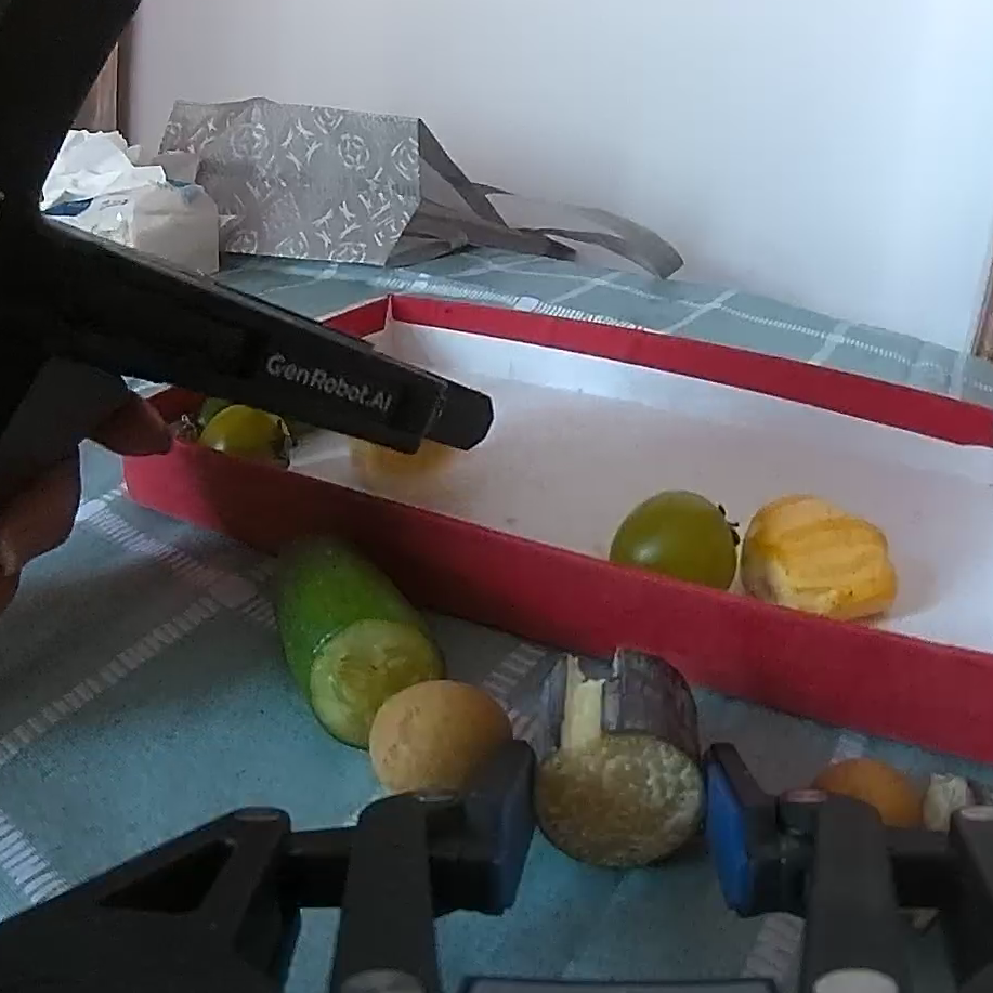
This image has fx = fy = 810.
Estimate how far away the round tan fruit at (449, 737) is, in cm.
17.3
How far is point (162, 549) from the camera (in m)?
0.241
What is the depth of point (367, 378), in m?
0.172
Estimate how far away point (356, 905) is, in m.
0.070
